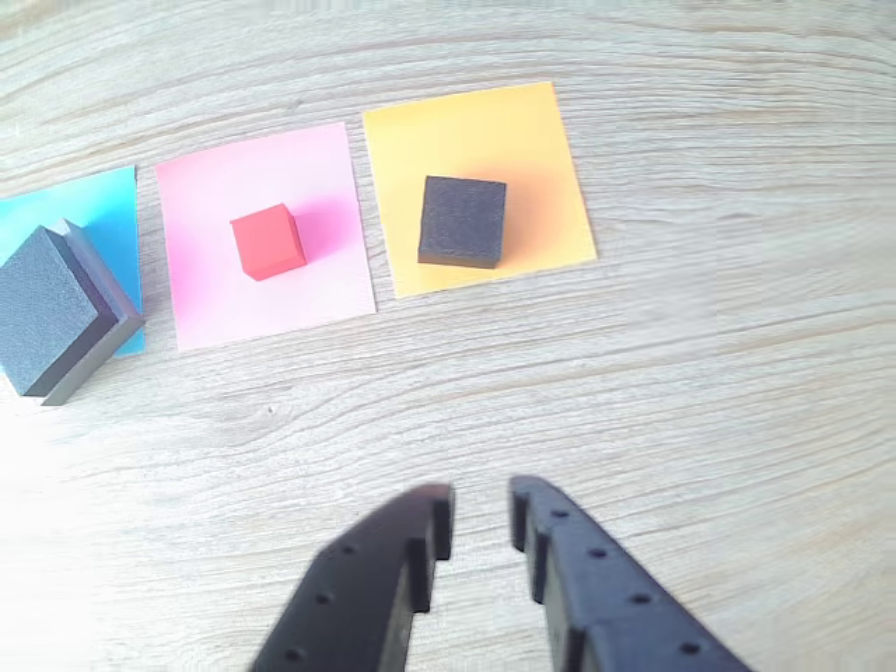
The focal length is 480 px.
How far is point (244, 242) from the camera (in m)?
0.33
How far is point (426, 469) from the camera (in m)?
0.33
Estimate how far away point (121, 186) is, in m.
0.35
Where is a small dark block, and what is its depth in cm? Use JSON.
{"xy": [462, 219], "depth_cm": 32.5}
